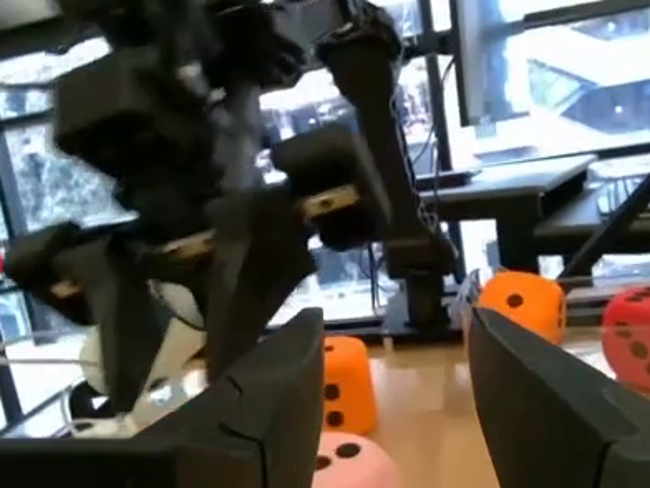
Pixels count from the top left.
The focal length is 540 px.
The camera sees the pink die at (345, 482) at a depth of 31.5 centimeters.
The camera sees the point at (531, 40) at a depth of 302.9 centimeters.
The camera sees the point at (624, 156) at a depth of 297.9 centimeters.
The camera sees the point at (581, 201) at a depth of 115.9 centimeters.
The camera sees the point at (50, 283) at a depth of 26.0 centimeters.
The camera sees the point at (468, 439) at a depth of 48.3 centimeters.
